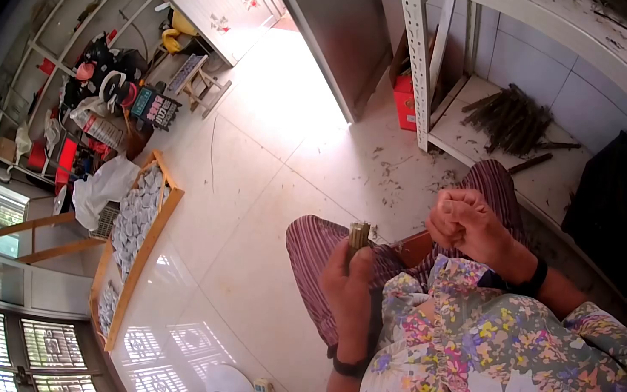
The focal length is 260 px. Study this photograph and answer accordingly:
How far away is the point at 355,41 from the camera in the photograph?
3.136 feet

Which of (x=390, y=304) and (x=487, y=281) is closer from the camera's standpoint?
(x=487, y=281)

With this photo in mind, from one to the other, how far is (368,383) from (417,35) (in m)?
0.690

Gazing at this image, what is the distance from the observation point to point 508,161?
75.7 centimetres

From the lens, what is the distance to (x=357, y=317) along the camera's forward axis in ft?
0.927

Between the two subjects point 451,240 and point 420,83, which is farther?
point 420,83

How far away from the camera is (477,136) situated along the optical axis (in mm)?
826

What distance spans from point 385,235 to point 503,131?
0.639m

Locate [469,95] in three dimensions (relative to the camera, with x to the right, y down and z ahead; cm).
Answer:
(62.7, -43.3, 88.7)

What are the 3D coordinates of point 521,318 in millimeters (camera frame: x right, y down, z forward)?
(219, 130, 190)

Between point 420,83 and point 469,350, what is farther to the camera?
point 420,83

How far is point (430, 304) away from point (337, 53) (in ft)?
3.005

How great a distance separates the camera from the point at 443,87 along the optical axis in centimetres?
100.1

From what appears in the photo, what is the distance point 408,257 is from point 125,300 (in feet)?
6.859

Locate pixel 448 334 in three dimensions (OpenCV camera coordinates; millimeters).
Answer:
(149, 157, 236)

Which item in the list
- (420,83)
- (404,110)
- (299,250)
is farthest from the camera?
(404,110)

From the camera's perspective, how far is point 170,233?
1.560 meters

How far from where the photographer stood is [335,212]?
1.127 metres

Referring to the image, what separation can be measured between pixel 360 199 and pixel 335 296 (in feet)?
2.769

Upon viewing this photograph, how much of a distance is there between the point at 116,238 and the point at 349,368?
7.166 feet

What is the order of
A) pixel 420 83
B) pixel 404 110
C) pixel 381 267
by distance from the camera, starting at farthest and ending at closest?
pixel 404 110 → pixel 420 83 → pixel 381 267

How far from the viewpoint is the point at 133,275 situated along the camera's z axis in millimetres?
1540

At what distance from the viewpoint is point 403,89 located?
2.978 feet
